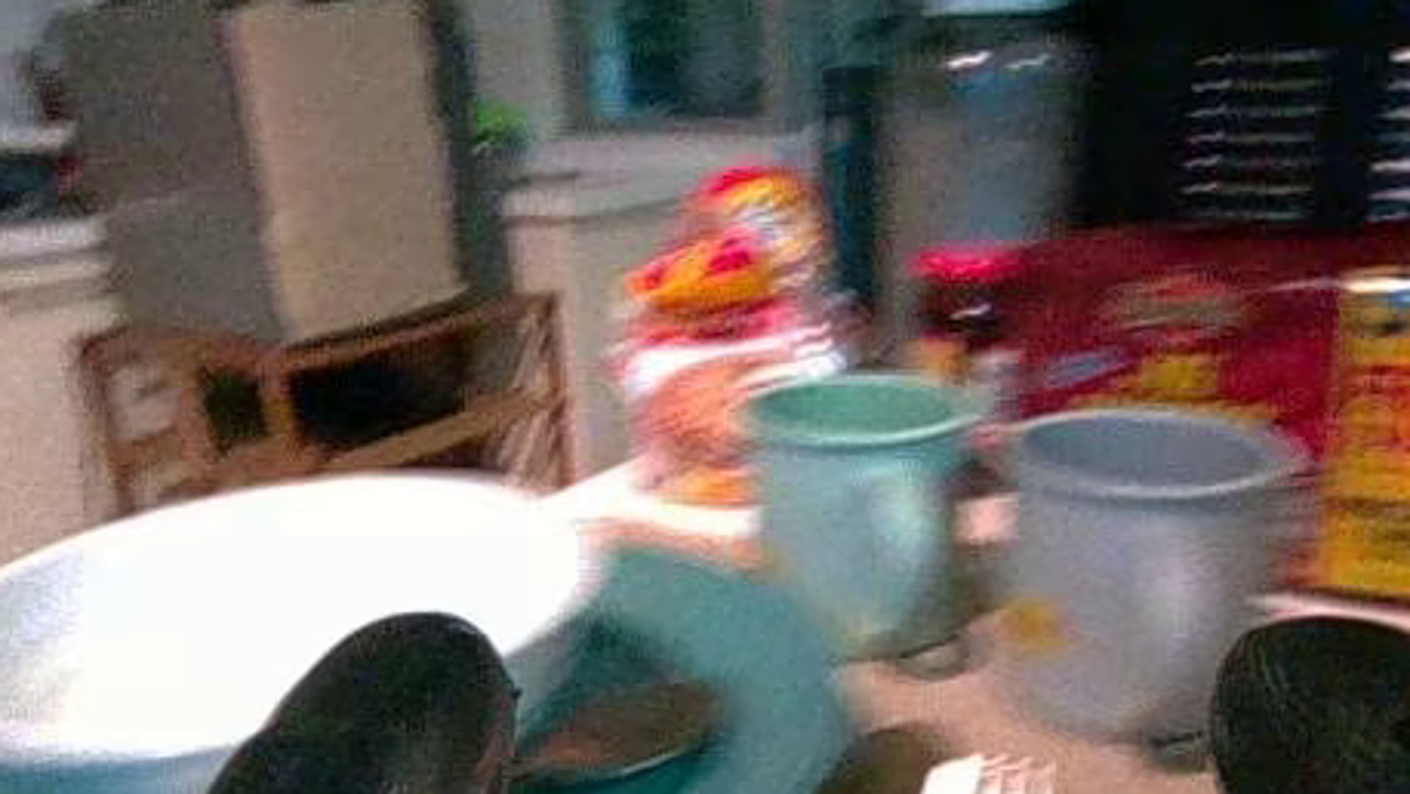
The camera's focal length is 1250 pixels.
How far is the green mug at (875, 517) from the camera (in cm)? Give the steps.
True size ≈ 6.4 cm
Endpoints: (761, 517), (952, 517)
Size in the image = 952 − 761 = 191 px
Distance = focal length × true size / size in the image = 1250 × 6.4 / 191 = 41.9 cm
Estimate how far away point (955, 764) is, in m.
0.324
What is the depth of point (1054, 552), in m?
0.363
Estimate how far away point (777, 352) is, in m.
0.552
